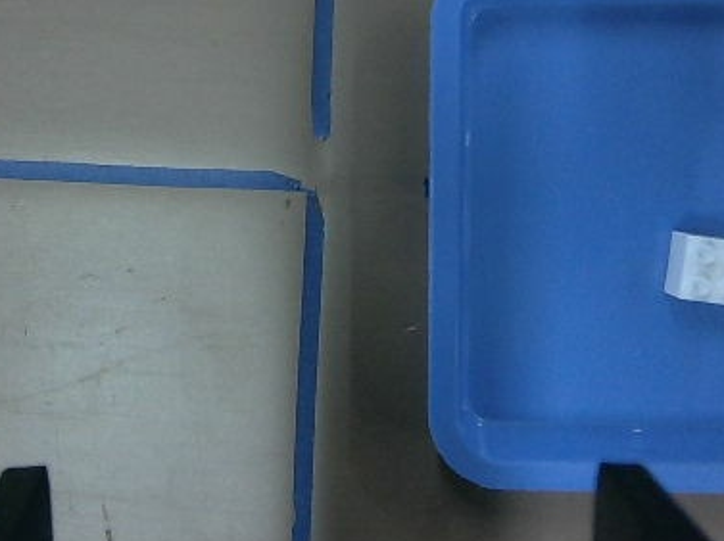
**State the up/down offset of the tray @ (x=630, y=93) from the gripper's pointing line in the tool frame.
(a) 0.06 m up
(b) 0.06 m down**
a

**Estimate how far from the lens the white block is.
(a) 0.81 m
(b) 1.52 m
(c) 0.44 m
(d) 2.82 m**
c

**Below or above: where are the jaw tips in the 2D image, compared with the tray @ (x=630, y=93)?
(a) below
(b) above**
a

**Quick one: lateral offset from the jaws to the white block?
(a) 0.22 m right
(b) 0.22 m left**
a

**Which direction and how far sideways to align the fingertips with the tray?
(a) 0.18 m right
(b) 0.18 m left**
a

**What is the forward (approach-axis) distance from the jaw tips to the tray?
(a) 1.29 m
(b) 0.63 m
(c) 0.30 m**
c

